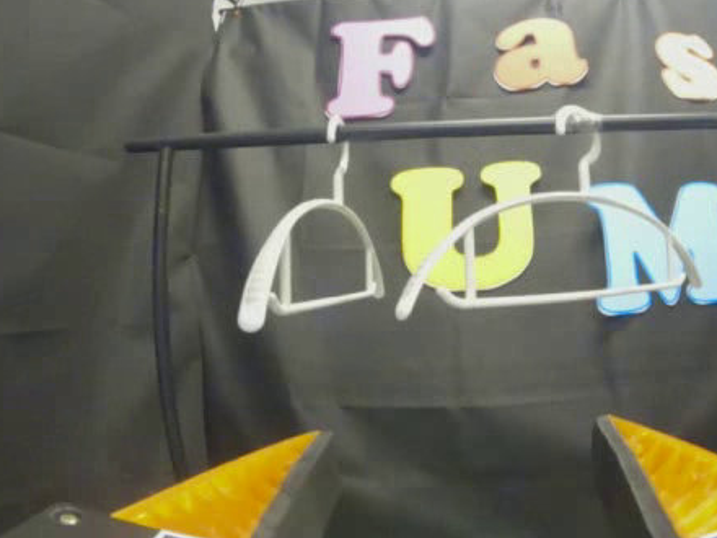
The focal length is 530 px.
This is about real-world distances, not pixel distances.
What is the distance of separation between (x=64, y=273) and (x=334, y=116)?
2.416 ft

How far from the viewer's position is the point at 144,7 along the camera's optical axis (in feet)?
3.44

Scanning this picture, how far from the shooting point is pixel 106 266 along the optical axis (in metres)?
0.96

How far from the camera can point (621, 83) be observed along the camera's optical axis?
1004 mm

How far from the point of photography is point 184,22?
120.6 cm

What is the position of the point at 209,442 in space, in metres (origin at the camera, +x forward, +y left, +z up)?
(1.103, 0.348, -0.458)

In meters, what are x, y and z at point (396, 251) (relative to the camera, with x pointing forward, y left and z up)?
(1.090, -0.080, 0.040)

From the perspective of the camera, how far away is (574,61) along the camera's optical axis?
1051 millimetres

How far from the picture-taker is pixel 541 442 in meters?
0.92

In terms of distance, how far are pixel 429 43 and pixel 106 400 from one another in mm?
1167

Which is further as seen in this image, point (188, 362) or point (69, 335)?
point (188, 362)

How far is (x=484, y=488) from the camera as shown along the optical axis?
36.63 inches

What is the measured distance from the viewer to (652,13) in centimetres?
100.0

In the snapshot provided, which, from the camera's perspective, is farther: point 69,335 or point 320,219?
point 320,219

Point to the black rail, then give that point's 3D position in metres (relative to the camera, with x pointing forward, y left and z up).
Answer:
(525, 126), at (0.428, -0.148, 0.142)

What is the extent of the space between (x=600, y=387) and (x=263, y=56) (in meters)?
1.21

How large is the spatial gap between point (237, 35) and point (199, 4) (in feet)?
0.54

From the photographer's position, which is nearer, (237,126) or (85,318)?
(85,318)
